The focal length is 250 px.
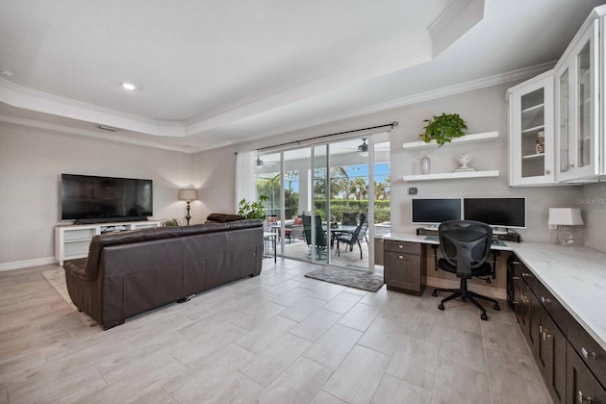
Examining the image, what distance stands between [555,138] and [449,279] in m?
2.01

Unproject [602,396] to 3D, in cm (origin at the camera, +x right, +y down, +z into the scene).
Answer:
(111, 72, 92)

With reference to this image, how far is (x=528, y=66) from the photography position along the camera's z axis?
109 inches

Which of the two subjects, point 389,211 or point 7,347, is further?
point 389,211

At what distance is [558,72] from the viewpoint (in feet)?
7.14

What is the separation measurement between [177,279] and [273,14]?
9.75 ft

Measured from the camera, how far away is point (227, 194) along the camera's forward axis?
629cm

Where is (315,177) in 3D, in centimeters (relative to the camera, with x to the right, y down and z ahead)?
(25, -48, 483)

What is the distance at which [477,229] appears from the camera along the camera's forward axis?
2541 millimetres

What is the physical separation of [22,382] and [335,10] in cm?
374

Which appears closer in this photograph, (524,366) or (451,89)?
(524,366)

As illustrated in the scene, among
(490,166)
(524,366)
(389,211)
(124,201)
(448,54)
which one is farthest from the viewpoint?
(124,201)

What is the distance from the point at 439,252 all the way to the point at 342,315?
5.84ft

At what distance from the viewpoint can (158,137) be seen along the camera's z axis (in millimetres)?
5521

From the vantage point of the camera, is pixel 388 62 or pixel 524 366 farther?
pixel 388 62

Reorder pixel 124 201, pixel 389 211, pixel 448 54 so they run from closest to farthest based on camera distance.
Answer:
pixel 448 54 → pixel 389 211 → pixel 124 201

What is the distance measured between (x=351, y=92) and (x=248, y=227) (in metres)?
2.43

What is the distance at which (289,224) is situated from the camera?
228 inches

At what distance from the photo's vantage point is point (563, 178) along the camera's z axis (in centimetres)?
212

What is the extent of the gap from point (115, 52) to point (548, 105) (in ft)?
15.1

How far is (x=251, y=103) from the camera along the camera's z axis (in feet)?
13.7

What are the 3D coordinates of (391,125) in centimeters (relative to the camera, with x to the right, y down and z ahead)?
(135, -118, 379)

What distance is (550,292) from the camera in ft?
4.65
